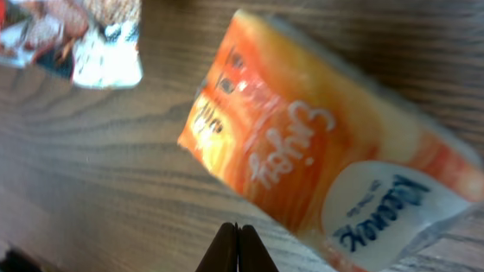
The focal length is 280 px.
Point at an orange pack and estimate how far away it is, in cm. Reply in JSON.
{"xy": [324, 148], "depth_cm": 7.5}
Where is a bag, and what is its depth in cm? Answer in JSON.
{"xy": [59, 25], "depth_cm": 9.6}
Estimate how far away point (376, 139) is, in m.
0.068
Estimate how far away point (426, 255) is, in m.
0.097
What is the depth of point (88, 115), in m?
0.162
